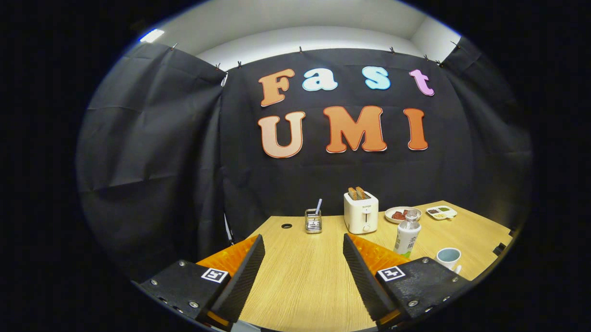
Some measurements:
Camera-to-toaster seen at column 361, row 212 range? Round it. Answer in a sentence. The camera is 54cm from the toaster seen at column 361, row 212.
Camera-to-point column 322, row 183 range? Round it. Answer in a sentence. The camera is 85cm from point column 322, row 183.
Camera-to-point column 381, row 75 range? Round it. Answer in a sentence. The camera is 80cm from point column 381, row 75.
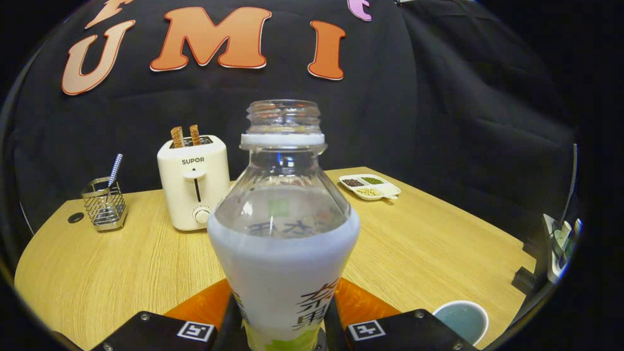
Camera-to-wooden table seen at column 126, row 269 range? Round it. Answer in a sentence. The camera is 18cm from the wooden table seen at column 126, row 269.
Camera-to-cream toaster seen at column 193, row 180 range? Round it. Answer in a sentence. The camera is 29cm from the cream toaster seen at column 193, row 180.
Camera-to-small divided dish seen at column 370, row 187 range? Round it. Answer in a sentence. The camera is 56cm from the small divided dish seen at column 370, row 187.
